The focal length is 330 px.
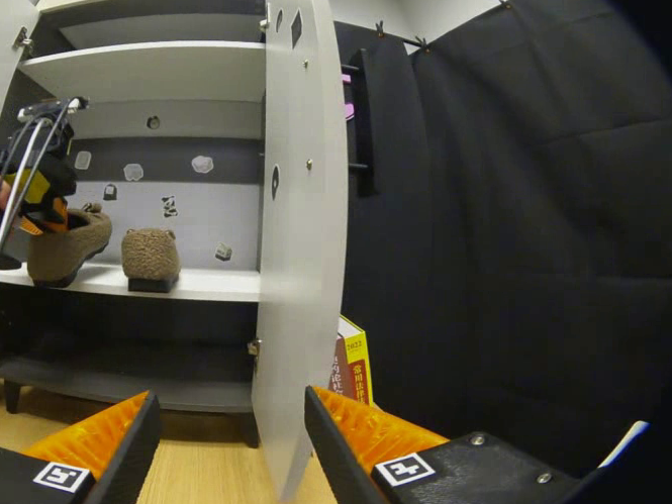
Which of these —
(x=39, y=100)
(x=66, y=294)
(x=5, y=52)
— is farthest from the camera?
(x=66, y=294)

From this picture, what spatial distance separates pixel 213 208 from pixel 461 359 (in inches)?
36.58

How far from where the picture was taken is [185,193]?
666 millimetres

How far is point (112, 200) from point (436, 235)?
95.8cm

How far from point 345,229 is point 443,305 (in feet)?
3.104

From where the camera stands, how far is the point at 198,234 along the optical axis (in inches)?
26.97

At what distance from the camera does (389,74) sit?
0.996 m

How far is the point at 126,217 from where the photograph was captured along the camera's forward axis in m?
0.618

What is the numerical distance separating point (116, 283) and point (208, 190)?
36.8 cm

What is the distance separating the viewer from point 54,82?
0.393 metres

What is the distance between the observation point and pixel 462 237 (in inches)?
40.61

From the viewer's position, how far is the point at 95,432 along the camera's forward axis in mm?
80

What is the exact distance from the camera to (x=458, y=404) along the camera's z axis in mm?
949

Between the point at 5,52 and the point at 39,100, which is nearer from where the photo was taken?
the point at 5,52

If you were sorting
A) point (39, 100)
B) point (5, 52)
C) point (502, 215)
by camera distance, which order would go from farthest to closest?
1. point (502, 215)
2. point (39, 100)
3. point (5, 52)

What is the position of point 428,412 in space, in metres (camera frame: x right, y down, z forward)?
(0.390, 0.636, 1.012)

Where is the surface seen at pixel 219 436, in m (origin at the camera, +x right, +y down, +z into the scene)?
(-0.174, 0.380, 0.466)

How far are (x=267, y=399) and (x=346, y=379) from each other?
0.803 ft

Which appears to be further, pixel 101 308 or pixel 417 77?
pixel 417 77

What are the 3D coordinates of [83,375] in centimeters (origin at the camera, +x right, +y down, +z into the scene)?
(-38.7, 24.3, 37.2)

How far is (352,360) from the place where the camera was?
0.543m

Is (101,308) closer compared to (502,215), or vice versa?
(101,308)

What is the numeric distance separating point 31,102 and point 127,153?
0.917 ft
